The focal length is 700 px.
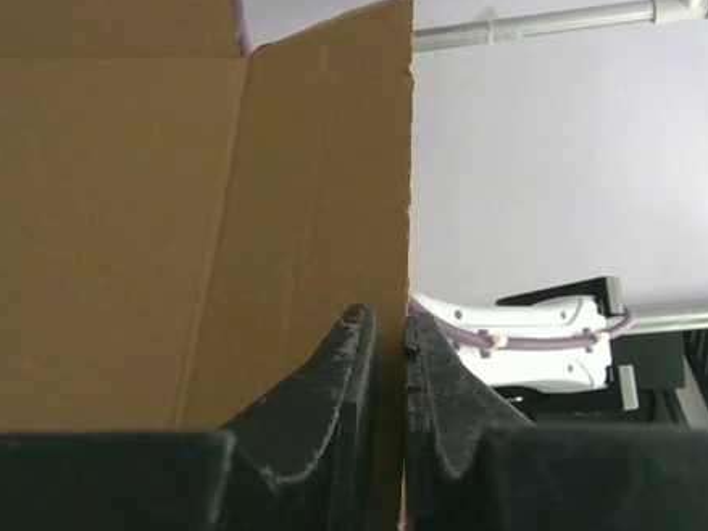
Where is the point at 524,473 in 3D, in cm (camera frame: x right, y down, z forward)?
(0.8, 1.0, 3.3)

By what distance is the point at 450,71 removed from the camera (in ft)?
2.63

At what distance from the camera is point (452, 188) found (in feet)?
2.96

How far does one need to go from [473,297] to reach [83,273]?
2.793ft

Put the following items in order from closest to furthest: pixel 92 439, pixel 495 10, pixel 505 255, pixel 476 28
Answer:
pixel 92 439
pixel 476 28
pixel 495 10
pixel 505 255

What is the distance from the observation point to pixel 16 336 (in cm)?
18.8

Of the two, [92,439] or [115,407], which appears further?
[115,407]

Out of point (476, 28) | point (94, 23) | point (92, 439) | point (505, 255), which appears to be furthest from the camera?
point (505, 255)

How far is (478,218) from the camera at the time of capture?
0.93m

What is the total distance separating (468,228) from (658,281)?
0.29 m

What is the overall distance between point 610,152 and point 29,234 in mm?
783

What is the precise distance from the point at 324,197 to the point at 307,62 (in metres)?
0.05

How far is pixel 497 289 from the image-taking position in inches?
39.27

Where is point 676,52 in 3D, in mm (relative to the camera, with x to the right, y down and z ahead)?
(369, -243, 762)

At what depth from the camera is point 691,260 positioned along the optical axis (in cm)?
94.4

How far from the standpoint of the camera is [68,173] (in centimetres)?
20.4

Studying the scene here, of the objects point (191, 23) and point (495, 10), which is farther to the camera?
point (495, 10)

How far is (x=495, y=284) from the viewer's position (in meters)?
0.99

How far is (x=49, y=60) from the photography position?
0.21 metres

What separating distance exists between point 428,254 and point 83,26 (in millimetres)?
790

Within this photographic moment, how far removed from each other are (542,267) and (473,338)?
609mm

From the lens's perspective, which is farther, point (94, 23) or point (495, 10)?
point (495, 10)

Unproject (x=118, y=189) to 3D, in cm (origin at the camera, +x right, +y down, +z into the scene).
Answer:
(-6.7, -2.2, 20.3)
